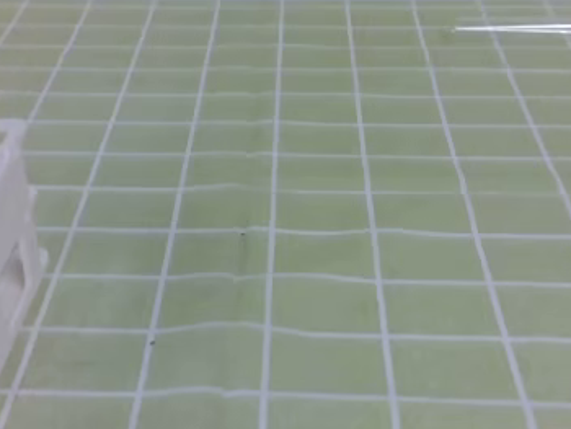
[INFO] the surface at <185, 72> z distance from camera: 639 millimeters.
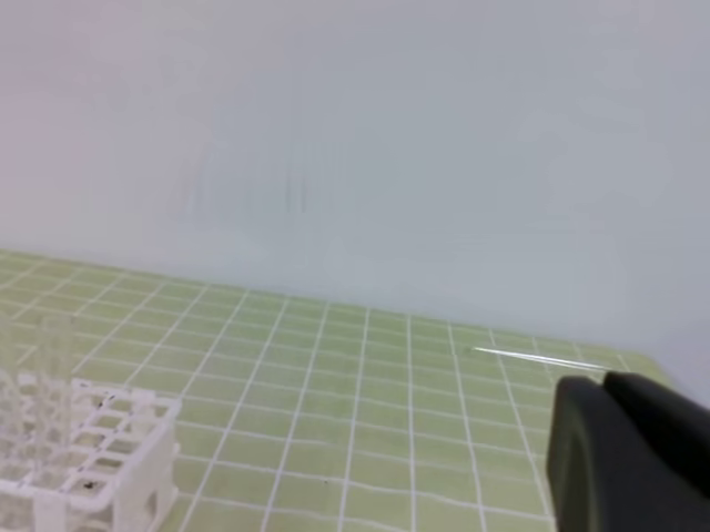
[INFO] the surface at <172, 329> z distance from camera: 665 millimeters.
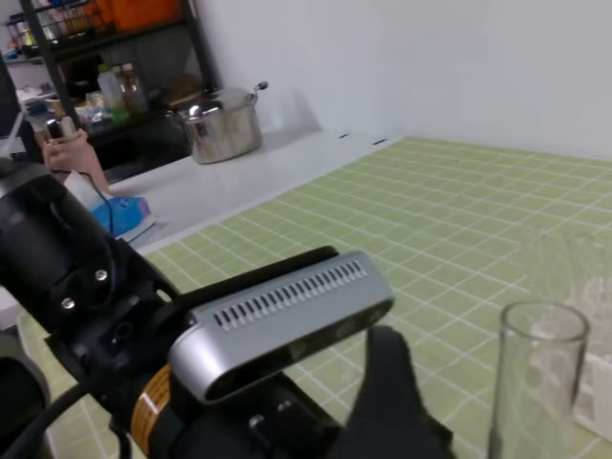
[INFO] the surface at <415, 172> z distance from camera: 1020 millimeters.
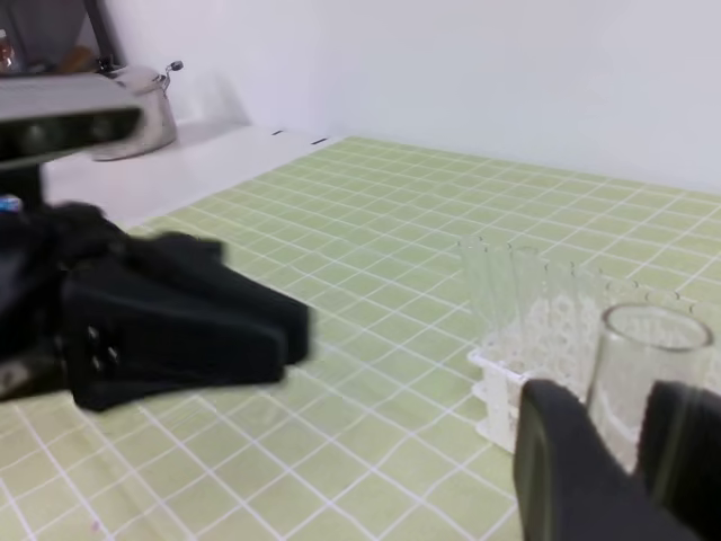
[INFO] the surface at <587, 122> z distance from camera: 872 millimeters.
